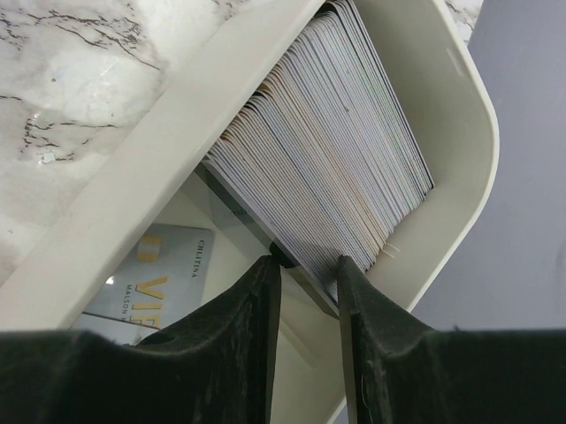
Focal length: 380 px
Query: If I'm looking through this camera, how far away is pixel (345, 268)?
A: 5.9 cm
B: 12.1 cm
C: 24.9 cm
D: 2.9 cm
Result: B
Query: How far off is pixel (439, 57) from whoever took this picture?
A: 23.1 cm
B: 6.7 cm
C: 12.4 cm
D: 42.8 cm
Result: C
Query: What depth would a depth sensor at the camera report for pixel (287, 134)?
A: 12.2 cm
B: 6.5 cm
Result: A
Query: Judging by depth only, is pixel (304, 329) nearer to the viewer than pixel (341, 87)?
A: Yes
B: No
Result: B
Query: I want to know how far pixel (516, 52) is from the camera.
A: 48.0 cm
B: 22.7 cm
Result: B
